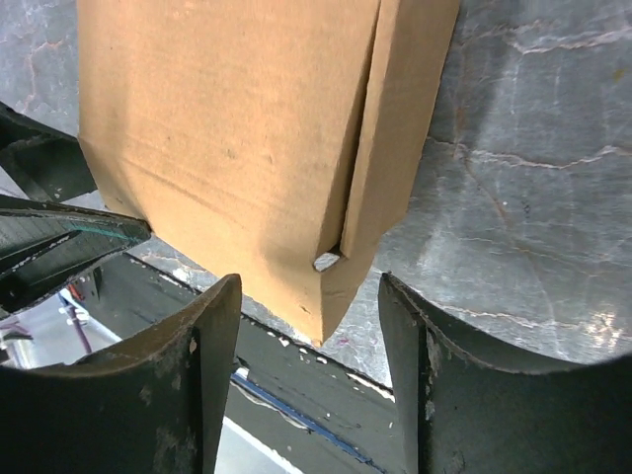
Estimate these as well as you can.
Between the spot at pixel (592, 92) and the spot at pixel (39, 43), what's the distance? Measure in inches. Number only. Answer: 16.8
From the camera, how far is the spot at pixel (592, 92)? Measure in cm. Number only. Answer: 12.6
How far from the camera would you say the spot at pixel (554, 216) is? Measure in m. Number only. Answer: 0.144
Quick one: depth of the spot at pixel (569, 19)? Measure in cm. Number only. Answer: 12.4
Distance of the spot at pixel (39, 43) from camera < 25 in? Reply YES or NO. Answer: YES.
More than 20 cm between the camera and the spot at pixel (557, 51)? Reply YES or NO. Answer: NO.
